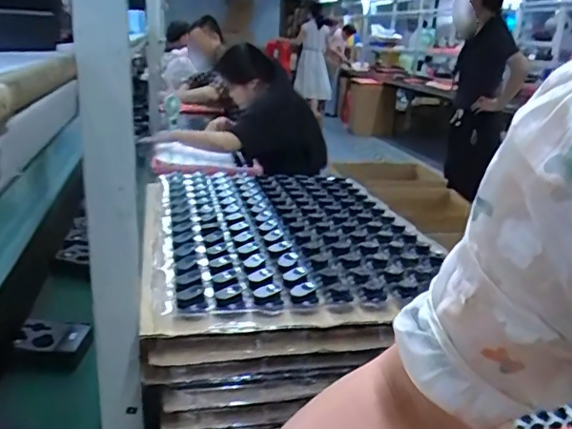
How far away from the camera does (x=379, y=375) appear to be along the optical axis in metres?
0.380

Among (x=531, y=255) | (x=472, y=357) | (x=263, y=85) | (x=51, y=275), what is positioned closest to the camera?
(x=531, y=255)

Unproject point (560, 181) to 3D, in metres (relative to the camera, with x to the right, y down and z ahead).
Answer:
(0.123, -0.015, 0.240)

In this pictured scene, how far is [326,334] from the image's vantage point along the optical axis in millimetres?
517

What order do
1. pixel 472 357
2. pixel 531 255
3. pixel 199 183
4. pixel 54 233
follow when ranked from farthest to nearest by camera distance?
pixel 54 233
pixel 199 183
pixel 472 357
pixel 531 255

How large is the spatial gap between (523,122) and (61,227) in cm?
123.5

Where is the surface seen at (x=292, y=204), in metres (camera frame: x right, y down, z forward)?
(0.010, -0.016, 0.850)

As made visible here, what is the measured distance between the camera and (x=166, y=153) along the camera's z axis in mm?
2399

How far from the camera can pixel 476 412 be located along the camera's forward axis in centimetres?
31.3

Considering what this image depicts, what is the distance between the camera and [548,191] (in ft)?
0.807

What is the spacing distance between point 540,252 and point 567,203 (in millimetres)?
31

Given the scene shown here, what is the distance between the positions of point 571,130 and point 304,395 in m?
0.379

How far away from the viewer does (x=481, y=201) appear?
29.0 cm

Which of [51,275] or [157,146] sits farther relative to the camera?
[157,146]

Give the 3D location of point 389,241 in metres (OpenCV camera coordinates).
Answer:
(0.138, 0.036, 0.717)

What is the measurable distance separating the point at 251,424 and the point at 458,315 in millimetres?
296

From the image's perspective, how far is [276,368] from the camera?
51.6 cm

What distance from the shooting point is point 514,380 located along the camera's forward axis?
0.298m

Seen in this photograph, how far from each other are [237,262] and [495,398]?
34.3 cm

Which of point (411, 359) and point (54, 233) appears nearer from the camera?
point (411, 359)

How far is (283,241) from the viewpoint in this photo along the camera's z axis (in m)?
0.666

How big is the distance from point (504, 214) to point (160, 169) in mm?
1691

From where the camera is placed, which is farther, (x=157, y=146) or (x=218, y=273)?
(x=157, y=146)
